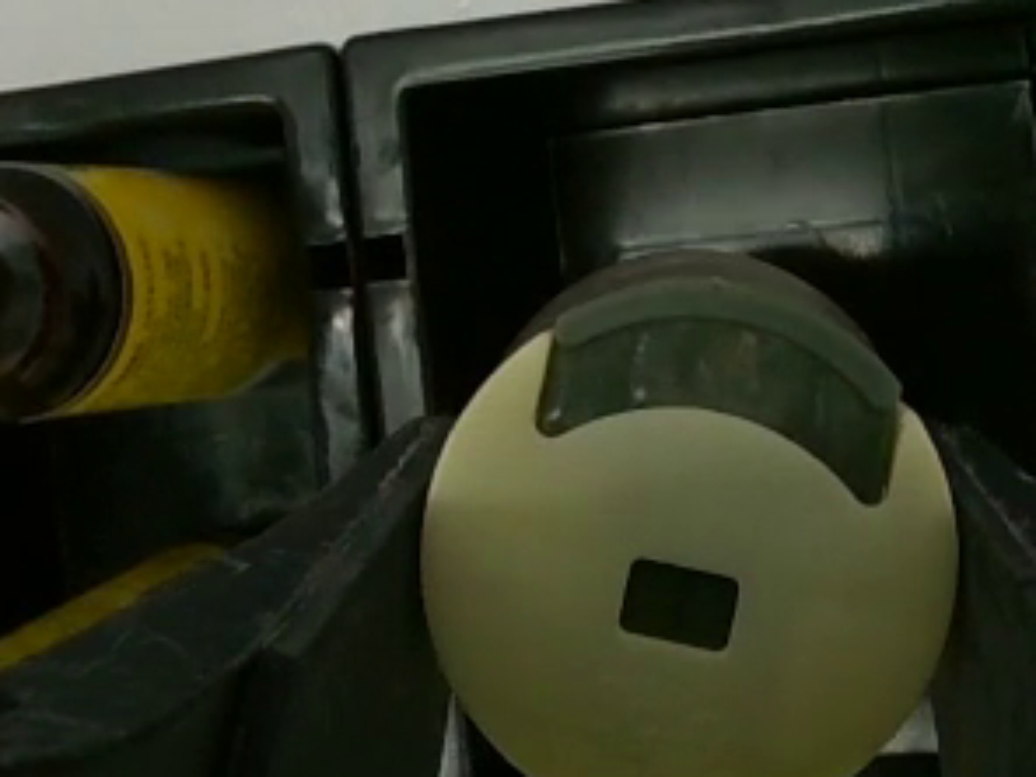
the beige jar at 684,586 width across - 4.7 centimeters.
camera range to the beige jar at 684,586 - 11.7 centimeters.
